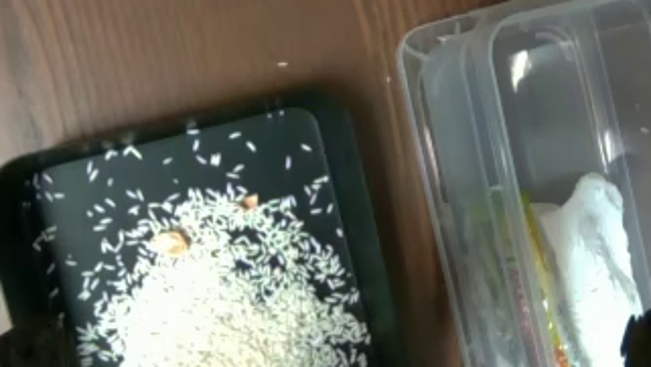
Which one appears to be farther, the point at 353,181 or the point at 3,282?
the point at 353,181

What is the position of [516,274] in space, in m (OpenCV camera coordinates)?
(0.097, 0.046, 0.338)

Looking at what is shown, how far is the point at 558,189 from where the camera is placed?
1.416 feet

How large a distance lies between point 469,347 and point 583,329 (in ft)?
0.232

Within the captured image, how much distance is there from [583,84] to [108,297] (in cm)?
32.3

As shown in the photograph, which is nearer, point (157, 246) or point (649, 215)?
point (157, 246)

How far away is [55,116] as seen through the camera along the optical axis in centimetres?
36.1

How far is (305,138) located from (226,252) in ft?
0.263

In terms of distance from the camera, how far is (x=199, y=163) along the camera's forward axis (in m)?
0.380

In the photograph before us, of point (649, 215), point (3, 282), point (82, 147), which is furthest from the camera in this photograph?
point (649, 215)

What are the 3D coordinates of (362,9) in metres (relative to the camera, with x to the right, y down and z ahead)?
(0.023, -0.108, 0.398)

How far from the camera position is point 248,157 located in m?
0.387

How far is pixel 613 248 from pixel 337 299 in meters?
0.182

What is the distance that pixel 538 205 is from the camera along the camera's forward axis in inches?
16.58

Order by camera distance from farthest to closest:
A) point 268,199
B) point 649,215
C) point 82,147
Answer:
point 649,215
point 268,199
point 82,147

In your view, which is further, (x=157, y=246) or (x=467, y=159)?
(x=467, y=159)

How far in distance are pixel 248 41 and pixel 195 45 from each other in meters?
0.031

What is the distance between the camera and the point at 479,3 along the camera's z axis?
16.39 inches

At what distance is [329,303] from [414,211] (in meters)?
0.076

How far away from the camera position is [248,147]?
1.267 ft

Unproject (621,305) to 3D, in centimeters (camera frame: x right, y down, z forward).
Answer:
(18.9, 7.7, 42.3)

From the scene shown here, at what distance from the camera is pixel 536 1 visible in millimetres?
315

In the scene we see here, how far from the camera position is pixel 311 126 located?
15.49 inches
